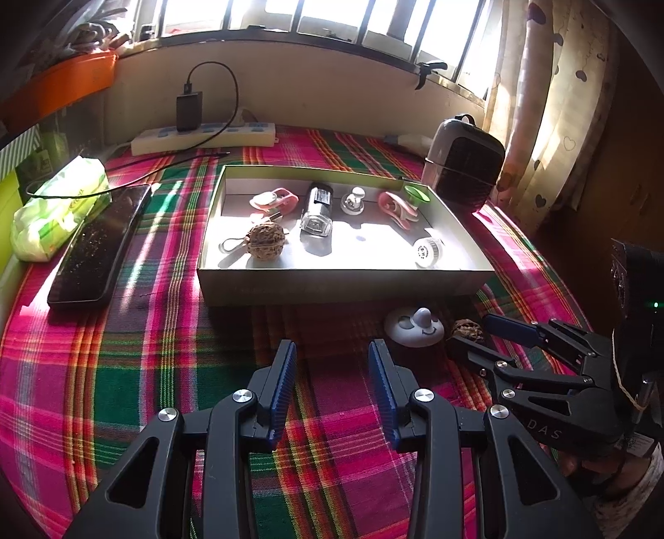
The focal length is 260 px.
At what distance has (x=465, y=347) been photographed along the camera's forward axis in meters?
0.150

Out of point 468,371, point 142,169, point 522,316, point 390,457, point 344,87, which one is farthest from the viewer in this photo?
point 344,87

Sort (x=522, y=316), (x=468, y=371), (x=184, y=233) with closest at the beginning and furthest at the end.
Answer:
(x=468, y=371)
(x=184, y=233)
(x=522, y=316)

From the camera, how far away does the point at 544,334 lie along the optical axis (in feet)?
0.485

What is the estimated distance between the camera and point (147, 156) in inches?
11.55

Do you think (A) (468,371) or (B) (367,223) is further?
(B) (367,223)

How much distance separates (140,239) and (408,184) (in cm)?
29.5

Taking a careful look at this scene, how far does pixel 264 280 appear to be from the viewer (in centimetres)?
14.8

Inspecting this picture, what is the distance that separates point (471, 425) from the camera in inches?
2.55

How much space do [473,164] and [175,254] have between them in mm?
368

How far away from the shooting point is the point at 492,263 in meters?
0.278

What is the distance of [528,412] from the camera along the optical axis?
0.273ft

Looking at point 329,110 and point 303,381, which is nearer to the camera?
point 303,381

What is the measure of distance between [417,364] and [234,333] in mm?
124

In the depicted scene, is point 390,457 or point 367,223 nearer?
point 390,457

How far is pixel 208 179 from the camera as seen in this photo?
0.873ft

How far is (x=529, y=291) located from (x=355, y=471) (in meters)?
0.303

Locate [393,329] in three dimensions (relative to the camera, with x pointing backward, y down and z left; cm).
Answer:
(-16.1, 3.1, -4.0)

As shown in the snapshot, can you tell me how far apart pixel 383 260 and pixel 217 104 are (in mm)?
461

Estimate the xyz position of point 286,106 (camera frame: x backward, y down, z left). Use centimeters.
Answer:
(-43.5, -36.5, 9.5)

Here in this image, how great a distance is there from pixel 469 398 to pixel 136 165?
48.6 centimetres

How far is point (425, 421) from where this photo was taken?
0.226 ft

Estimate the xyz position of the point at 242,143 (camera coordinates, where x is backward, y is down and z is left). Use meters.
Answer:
(-0.346, -0.220, 0.141)
